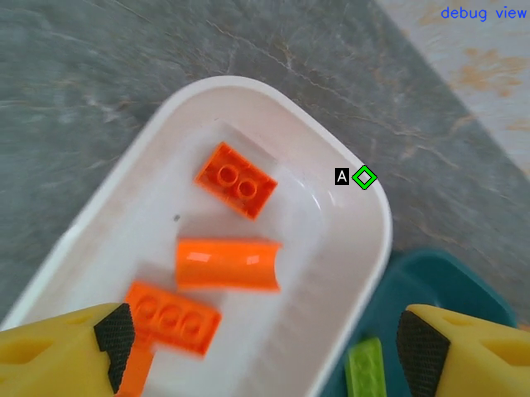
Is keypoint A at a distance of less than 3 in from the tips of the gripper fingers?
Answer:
nope
